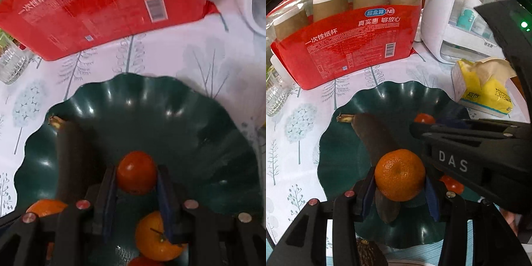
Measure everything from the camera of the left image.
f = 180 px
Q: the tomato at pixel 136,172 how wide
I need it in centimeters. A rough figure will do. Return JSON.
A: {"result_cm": 3}
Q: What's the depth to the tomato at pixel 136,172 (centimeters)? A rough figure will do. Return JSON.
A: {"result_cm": 11}
